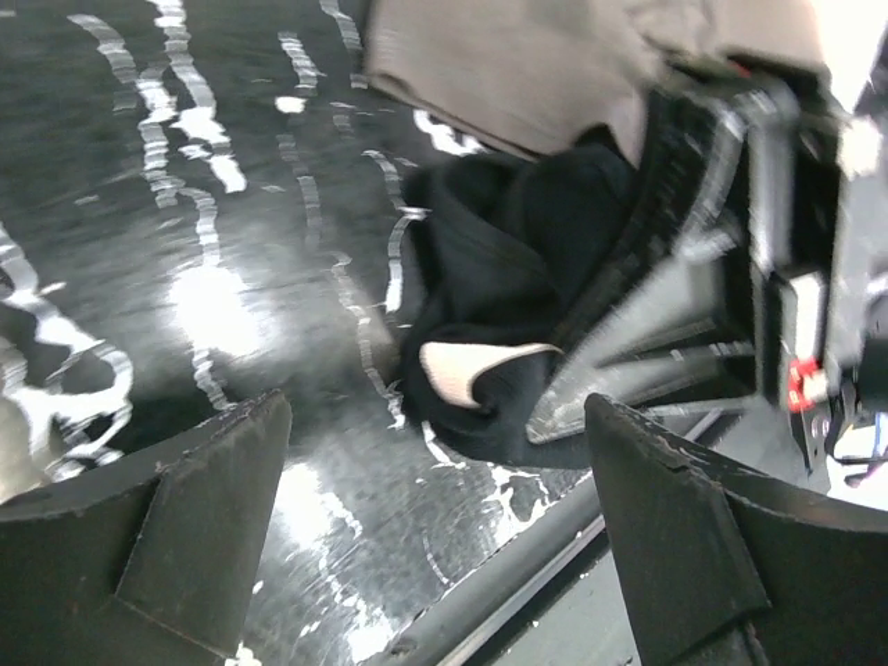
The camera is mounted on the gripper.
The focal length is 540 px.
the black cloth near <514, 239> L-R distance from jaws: 2.6 cm right
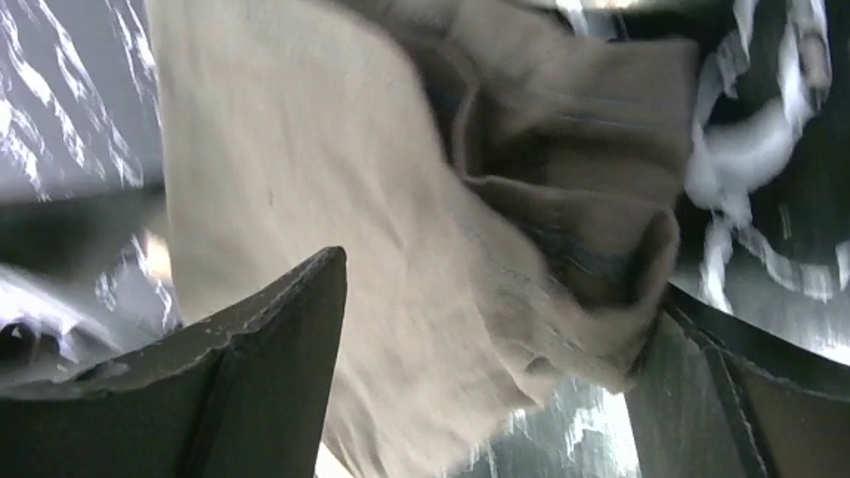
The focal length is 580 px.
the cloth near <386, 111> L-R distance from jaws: 2.3 cm left
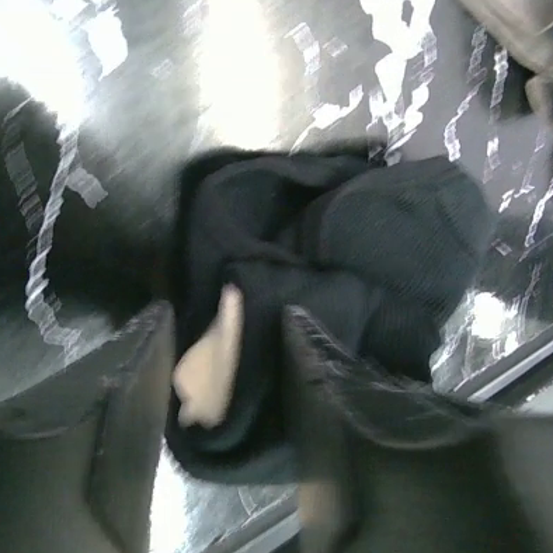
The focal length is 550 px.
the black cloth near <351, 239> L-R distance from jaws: 3.7 cm right
